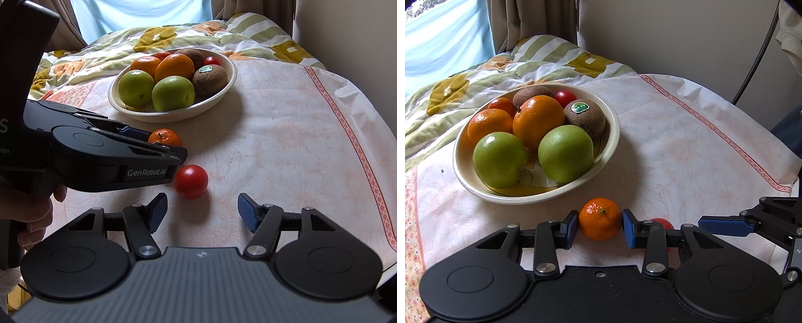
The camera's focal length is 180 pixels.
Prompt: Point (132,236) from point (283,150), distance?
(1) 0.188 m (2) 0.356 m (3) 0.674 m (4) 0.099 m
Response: (1)

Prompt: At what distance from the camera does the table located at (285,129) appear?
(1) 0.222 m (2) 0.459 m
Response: (1)

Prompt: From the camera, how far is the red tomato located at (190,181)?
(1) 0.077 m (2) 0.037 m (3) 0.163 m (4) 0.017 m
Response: (3)

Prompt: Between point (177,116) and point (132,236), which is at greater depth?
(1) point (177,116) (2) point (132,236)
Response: (1)

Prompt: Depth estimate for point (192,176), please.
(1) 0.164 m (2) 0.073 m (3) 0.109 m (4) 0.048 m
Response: (1)

